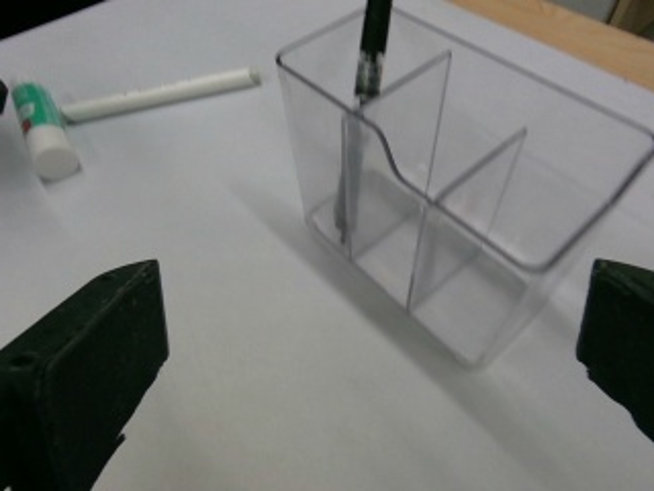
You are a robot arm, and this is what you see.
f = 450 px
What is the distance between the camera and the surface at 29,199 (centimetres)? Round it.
About 28 cm.
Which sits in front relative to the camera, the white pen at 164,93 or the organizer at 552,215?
The organizer is closest.
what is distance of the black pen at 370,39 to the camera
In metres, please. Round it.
0.19 m from the camera.
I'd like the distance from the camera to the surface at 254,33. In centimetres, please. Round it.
38 cm or so.
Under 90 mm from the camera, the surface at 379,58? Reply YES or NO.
NO
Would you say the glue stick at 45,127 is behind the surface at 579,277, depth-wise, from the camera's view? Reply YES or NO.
YES
